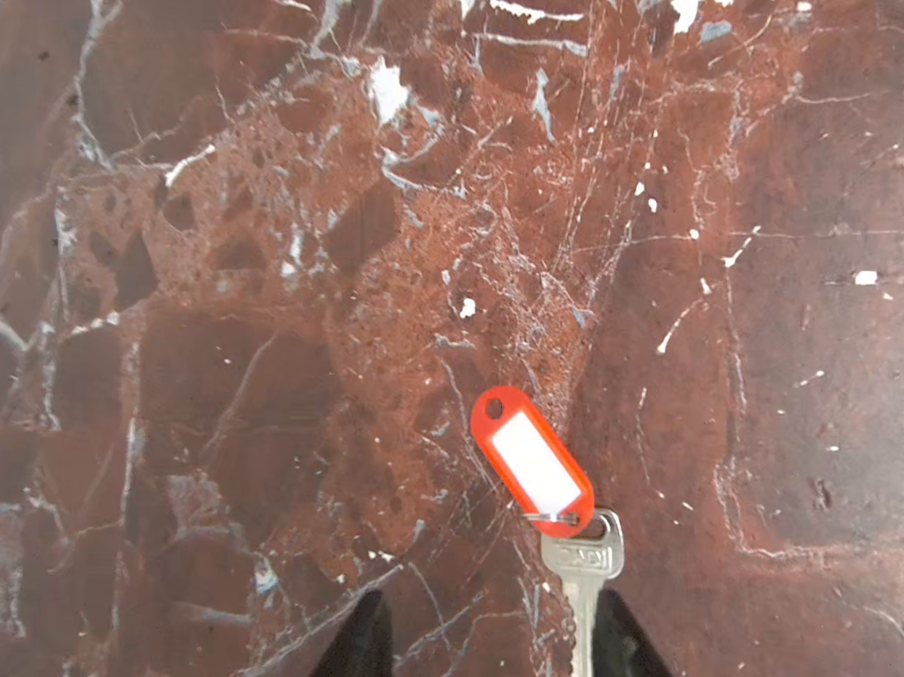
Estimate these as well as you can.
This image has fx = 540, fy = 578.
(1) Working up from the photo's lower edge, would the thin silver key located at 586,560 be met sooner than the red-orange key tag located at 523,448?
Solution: Yes
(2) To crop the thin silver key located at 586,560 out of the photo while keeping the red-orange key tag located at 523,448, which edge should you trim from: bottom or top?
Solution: Bottom
